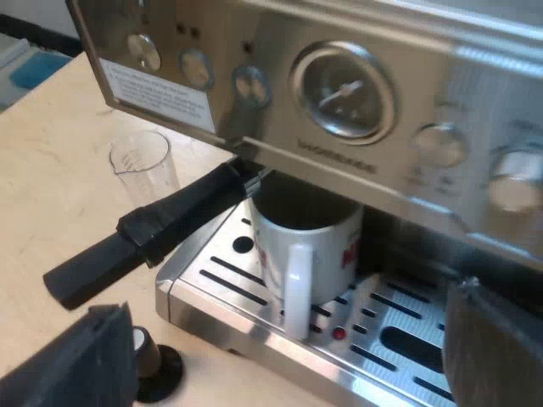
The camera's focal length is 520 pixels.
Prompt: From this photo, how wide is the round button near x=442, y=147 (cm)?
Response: 1.9 centimeters

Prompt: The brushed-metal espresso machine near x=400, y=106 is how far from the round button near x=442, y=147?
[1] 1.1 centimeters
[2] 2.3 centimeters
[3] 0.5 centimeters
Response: [2]

